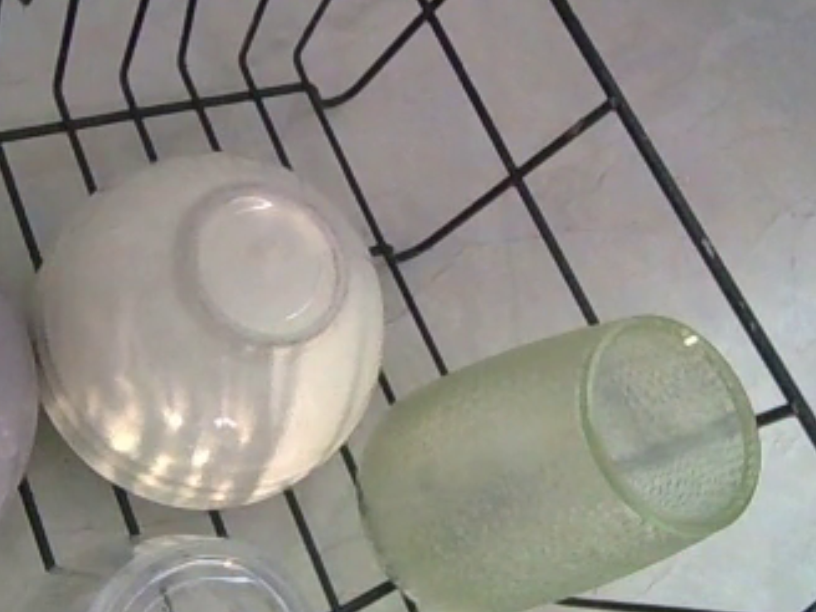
With col = int(2 * x / width), which index would the pale green cup at (558,466) get, column 1 or column 0?
column 1
Rotating the image by a half turn, which half holds the upturned cream bowl at (210,329), right or left?
right
